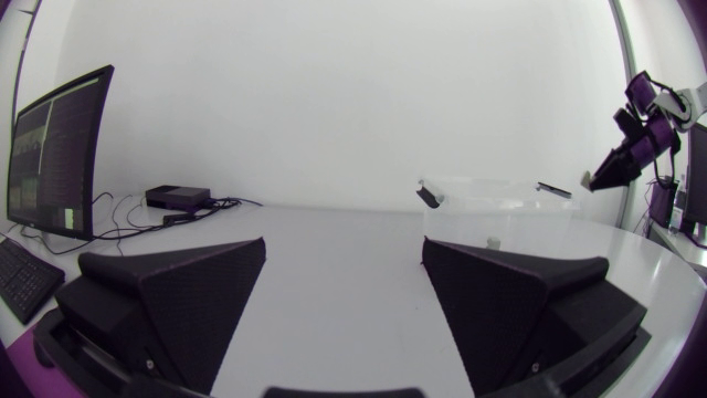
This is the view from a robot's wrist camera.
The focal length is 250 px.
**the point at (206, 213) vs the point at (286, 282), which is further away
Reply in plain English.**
My answer is the point at (206, 213).

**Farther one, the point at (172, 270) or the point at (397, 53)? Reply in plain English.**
the point at (397, 53)

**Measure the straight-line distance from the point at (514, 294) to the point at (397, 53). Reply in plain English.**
My estimate is 79.6 centimetres.

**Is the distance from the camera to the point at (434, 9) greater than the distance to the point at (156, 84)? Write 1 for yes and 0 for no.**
0

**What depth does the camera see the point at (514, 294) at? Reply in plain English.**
The camera is 4.9 centimetres from the point at (514, 294).

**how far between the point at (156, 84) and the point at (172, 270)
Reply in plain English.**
It's about 111.4 centimetres.

